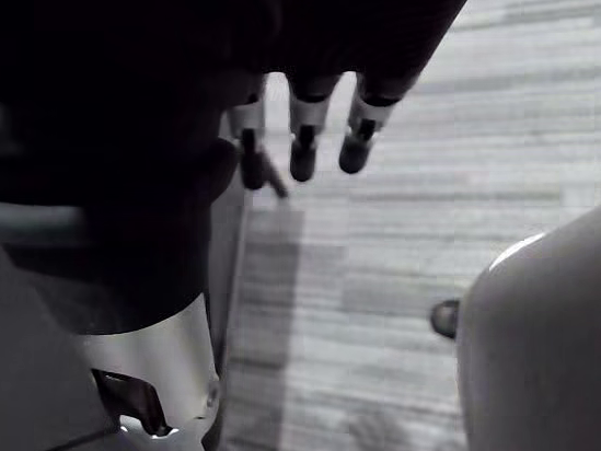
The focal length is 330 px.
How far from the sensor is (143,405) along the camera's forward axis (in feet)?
0.260

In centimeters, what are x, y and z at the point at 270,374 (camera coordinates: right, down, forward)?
(-5.4, 28.0, 60.7)

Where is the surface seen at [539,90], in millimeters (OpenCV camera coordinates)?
(414, -234, 565)

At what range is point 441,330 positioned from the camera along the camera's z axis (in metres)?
0.515

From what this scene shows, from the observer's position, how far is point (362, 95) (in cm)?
11.1

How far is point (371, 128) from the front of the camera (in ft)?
0.452

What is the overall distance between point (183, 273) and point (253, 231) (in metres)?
0.637

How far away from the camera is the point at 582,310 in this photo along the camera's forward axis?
134 millimetres

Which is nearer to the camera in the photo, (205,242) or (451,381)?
(205,242)

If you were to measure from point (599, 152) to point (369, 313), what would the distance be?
1.459 ft

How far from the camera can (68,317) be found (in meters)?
0.065

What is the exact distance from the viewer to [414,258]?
1.856 ft

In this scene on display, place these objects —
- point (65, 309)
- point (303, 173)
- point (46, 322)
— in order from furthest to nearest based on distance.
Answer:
point (46, 322) > point (303, 173) > point (65, 309)

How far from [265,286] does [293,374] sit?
0.175 meters

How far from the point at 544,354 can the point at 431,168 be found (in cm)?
49.3

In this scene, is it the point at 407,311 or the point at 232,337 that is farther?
the point at 232,337

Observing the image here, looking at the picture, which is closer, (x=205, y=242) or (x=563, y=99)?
(x=205, y=242)

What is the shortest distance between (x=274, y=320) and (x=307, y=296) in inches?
3.22

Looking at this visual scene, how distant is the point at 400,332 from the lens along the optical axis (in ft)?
1.788

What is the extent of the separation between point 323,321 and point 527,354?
45.8cm

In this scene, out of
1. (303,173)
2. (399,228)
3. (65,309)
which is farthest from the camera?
(399,228)

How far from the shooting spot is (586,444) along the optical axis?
130 millimetres

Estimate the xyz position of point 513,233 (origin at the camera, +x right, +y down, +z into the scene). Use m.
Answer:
(0.343, 0.013, 0.520)
